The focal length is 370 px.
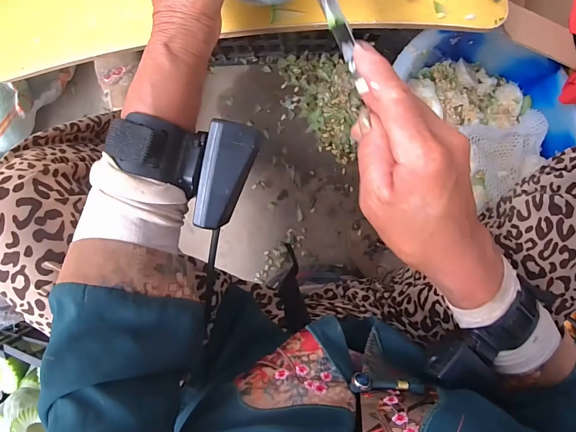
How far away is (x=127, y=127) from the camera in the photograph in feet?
0.63

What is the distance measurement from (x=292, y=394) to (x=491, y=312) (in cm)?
13.8

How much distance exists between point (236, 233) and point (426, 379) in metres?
0.45

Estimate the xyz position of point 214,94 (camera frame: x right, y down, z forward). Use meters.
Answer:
(-0.127, -0.206, 0.596)

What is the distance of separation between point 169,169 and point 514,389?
29.5 centimetres

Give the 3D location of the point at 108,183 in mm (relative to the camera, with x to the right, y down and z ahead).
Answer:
(-105, -17, 196)

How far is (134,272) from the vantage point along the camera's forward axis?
0.649 feet

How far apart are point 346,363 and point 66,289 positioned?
180 mm

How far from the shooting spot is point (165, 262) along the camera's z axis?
0.22 metres

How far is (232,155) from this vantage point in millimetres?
220

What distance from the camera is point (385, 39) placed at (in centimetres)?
46.0

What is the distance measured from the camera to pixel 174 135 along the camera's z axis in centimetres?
21.0

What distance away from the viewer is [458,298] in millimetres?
213

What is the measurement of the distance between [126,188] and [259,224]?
0.44 metres

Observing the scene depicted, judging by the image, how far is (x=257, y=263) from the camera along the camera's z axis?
0.64 meters

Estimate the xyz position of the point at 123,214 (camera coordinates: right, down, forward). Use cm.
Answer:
(-9.5, 0.0, 19.6)

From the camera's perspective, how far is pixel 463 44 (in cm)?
48.5

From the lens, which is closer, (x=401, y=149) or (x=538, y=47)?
(x=401, y=149)

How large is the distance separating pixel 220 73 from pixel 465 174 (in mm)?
511
